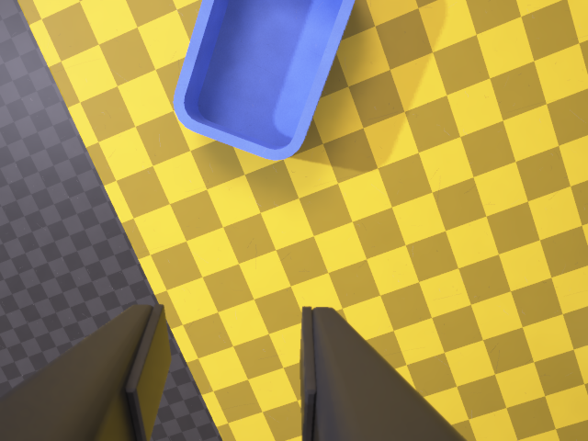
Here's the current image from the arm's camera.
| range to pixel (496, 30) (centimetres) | 35.0 |
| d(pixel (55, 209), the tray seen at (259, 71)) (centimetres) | 85.3 |
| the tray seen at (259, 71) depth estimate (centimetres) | 36.2 |
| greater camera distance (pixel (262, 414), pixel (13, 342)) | pixel (13, 342) |
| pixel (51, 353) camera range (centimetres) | 112.9 |
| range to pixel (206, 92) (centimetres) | 36.7 |
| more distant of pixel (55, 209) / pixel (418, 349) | pixel (55, 209) |
